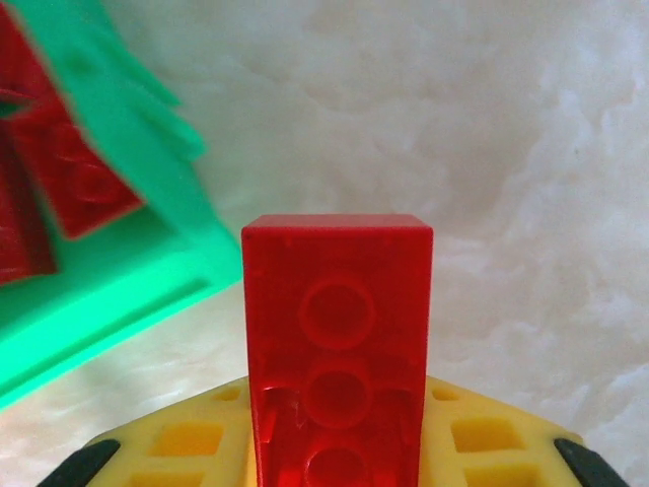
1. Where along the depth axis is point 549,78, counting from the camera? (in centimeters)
about 15.7 cm
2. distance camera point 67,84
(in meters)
about 0.084 m
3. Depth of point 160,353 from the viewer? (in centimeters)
about 16.7 cm
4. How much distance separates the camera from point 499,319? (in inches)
about 6.4 in
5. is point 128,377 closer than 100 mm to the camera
nope
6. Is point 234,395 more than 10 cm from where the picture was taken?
nope
